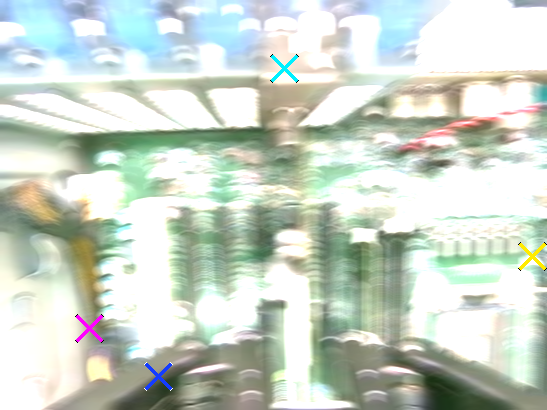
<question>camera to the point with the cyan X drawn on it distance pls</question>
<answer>3.6 inches</answer>
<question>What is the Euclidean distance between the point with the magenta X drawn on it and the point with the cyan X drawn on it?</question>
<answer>7.5 inches</answer>
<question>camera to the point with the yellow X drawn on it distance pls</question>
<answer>8.5 inches</answer>
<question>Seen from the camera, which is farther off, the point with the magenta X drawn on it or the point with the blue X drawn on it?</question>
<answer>the point with the magenta X drawn on it</answer>
